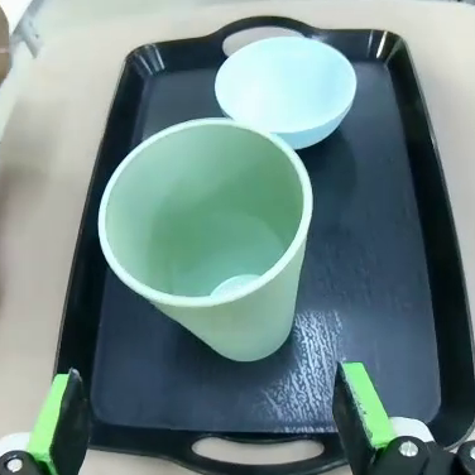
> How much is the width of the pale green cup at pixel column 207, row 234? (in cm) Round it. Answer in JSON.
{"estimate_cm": 8}
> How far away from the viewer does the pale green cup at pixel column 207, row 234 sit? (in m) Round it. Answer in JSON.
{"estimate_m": 0.27}
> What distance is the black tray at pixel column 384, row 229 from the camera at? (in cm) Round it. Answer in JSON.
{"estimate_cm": 35}
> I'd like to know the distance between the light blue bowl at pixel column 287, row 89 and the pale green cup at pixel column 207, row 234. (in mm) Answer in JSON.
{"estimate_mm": 175}
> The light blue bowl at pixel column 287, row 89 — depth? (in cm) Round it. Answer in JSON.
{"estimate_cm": 38}
